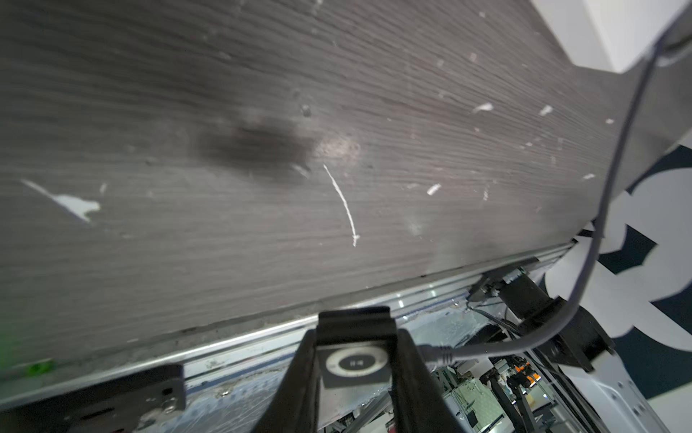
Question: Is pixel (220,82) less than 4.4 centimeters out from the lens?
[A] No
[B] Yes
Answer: A

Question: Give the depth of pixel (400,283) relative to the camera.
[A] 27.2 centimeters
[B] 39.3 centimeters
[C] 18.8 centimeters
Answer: A

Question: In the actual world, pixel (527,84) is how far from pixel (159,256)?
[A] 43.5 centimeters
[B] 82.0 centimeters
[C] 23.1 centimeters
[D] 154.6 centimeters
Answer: C

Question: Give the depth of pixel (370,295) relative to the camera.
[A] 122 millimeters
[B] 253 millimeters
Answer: B

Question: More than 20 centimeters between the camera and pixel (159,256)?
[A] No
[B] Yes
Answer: A

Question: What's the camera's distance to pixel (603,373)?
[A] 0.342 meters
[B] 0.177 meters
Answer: A

